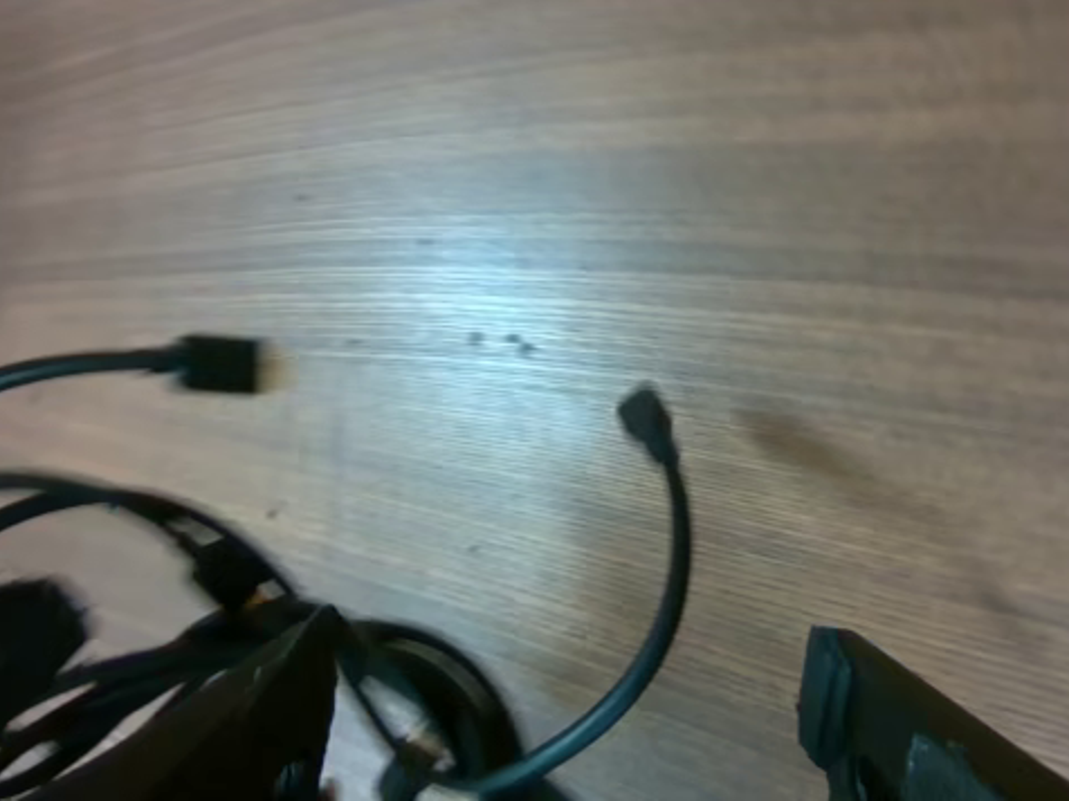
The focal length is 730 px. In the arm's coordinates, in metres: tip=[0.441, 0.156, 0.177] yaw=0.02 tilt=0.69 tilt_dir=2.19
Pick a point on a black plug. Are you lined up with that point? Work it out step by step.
Black plug: at (643, 411)
Spot straight below the gripper: (798, 554)
Gap right in the image ~ -0.057 m
Gap up in the image ~ 0.053 m
Image right, in the arm's axes = (cos(yaw), sin(yaw)) = (cos(0.02), sin(0.02)) = (1.000, 0.020)
Image up, in the arm's axes = (-sin(yaw), cos(yaw)) = (-0.020, 1.000)
Move = gap right * image right + gap up * image up = -0.057 * (1.000, 0.020) + 0.053 * (-0.020, 1.000) = (-0.058, 0.052) m
New position = tip + move = (0.441, 0.156) + (-0.058, 0.052) = (0.383, 0.208) m
Distance to move = sqrt((-0.058)**2 + 0.052**2) = 0.078 m
Lined up (within 0.02 m)? 0.078 >= 0.02, so no
